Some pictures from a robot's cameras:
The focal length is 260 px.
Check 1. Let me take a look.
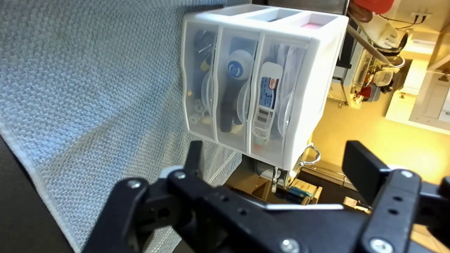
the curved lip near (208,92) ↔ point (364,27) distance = 40.1 cm.
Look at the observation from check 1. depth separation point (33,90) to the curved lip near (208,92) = 13.9 cm.
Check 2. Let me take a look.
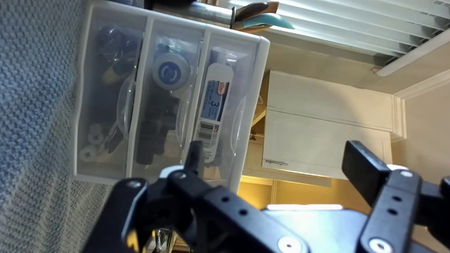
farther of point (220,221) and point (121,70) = Point (121,70).
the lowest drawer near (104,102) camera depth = 25.3 cm.
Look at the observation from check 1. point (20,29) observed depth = 18.2 cm.
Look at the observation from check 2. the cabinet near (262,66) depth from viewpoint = 25.4 cm.
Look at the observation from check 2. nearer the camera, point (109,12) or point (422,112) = Point (109,12).
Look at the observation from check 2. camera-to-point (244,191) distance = 420.3 cm.
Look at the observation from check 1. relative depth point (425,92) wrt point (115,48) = 177.1 cm.
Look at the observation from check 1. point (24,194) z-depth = 22.3 cm.
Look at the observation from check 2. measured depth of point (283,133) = 180.8 cm.
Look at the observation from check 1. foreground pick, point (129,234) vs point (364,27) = Point (129,234).
